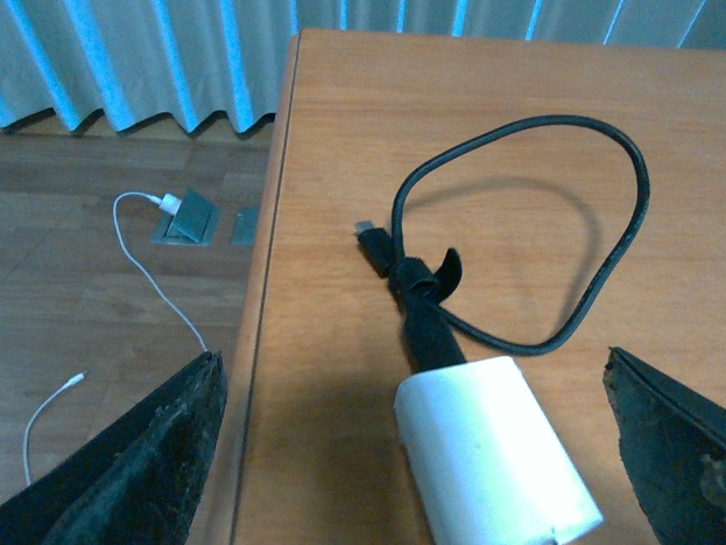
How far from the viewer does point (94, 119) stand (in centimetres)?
119.8

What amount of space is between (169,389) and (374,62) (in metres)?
0.331

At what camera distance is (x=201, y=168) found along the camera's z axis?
112.4cm

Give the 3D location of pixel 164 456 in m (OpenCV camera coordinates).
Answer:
(-0.033, 0.031, 0.077)

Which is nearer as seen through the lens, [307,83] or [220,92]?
[307,83]

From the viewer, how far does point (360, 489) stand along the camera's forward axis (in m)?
0.137

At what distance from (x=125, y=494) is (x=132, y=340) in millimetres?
804

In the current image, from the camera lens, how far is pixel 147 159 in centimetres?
113.4

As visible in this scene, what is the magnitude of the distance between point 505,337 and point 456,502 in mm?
76

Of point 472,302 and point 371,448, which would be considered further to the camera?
point 472,302

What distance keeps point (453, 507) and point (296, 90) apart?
0.920 feet

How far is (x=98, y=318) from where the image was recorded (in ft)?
2.659

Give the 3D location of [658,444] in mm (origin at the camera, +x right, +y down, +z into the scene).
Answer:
(53, 31, 83)

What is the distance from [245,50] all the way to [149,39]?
212mm

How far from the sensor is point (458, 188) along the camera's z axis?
9.67 inches

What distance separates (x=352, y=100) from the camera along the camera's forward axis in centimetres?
31.0

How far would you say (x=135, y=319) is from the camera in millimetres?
813

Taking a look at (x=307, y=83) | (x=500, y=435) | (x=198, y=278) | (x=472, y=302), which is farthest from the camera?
(x=198, y=278)

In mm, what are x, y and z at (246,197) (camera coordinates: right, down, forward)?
(-264, -169, 1058)

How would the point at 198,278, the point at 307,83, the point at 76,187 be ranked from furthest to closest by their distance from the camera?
the point at 76,187 > the point at 198,278 > the point at 307,83

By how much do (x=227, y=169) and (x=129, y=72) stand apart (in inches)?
12.63

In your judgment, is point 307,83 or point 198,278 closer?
point 307,83

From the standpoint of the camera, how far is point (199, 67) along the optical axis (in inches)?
43.47
